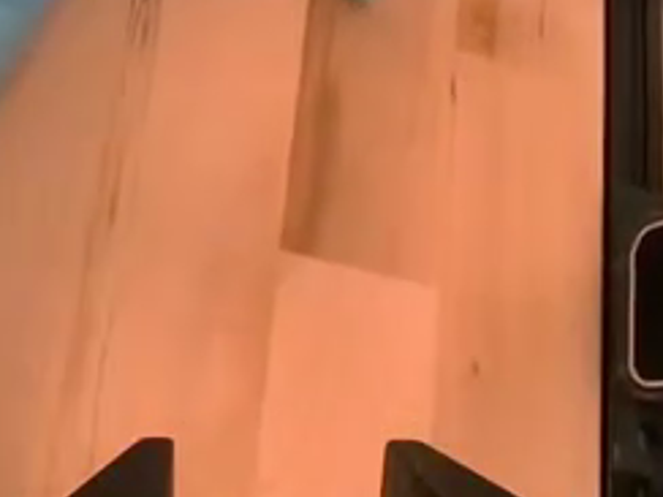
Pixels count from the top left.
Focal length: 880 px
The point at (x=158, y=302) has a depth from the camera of 188 mm.
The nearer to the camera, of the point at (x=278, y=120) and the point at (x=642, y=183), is the point at (x=278, y=120).
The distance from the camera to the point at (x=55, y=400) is 172 mm.
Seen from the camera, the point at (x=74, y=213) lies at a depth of 185 mm.
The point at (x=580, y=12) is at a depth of 274 mm.
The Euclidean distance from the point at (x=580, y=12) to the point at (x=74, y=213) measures 165 mm.
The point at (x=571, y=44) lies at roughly 269 mm from the camera.
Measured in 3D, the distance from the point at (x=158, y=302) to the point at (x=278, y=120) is 56 mm.
